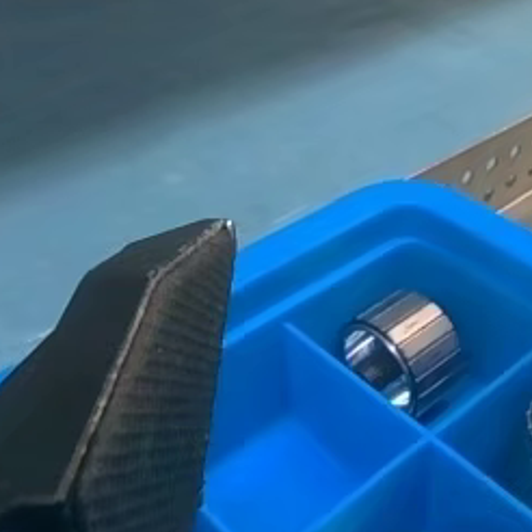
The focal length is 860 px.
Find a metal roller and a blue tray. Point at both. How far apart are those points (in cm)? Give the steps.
Metal roller: at (405, 351), depth ≈ 23.9 cm
Blue tray: at (318, 470), depth ≈ 23.5 cm
Offset across the image ≈ 4.0 cm
Depth offset = 23.9 − 23.5 = 0.4 cm
Total distance = √(offset across the image² + depth offset²) = √(4.0² + 0.4²) = 4.0 cm
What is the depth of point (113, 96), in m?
0.41
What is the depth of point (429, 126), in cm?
39.3
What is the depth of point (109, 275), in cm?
8.4
